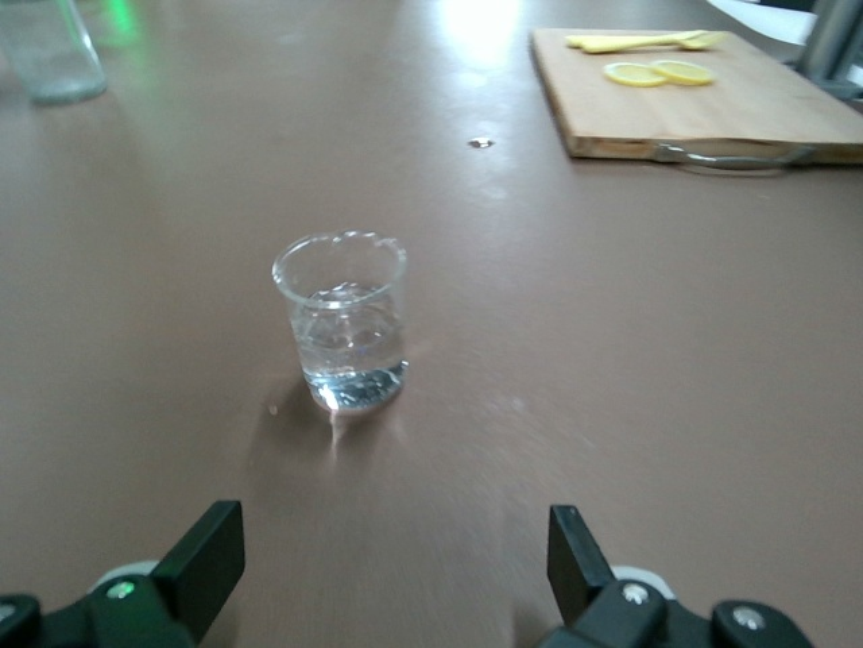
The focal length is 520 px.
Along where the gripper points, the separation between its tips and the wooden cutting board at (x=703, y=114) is 27.4 cm.
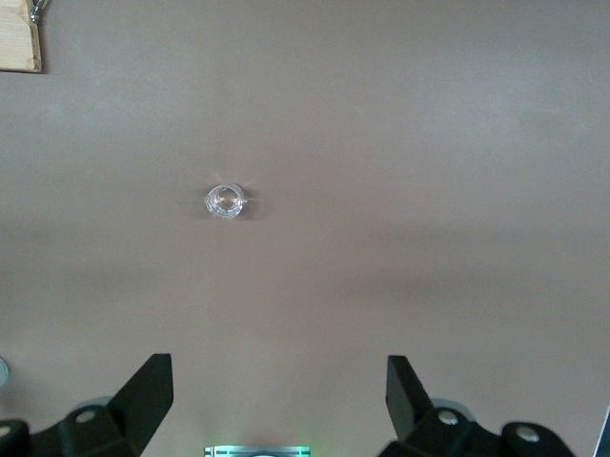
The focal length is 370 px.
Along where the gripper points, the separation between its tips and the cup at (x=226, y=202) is 41.5 cm.
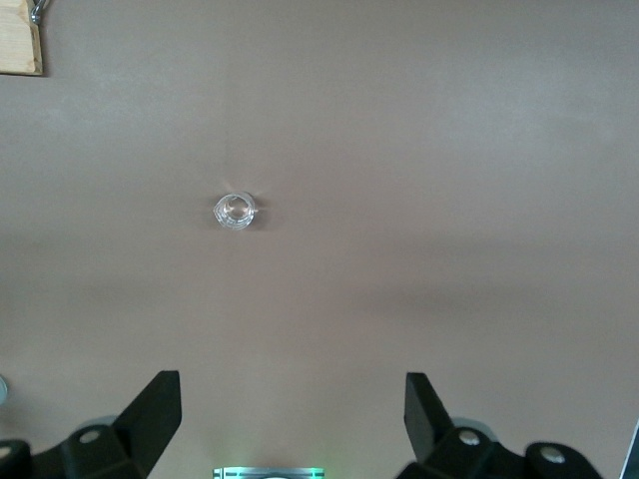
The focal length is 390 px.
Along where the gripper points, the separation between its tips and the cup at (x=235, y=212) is 41.5 cm.
